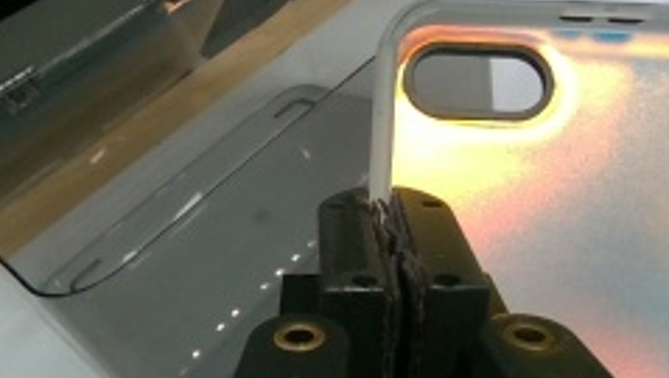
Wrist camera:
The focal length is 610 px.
Operator: What's the distance to the point at x=202, y=155 from the camera position? Report lengths in cm.
Robot: 39.2 centimetres
Operator: Camera-to-point at x=244, y=225 range? Report lengths in cm.
Robot: 20.7 centimetres
Operator: which of the point at x=202, y=236 and the point at x=443, y=359 does the camera see from farther away
Robot: the point at x=202, y=236
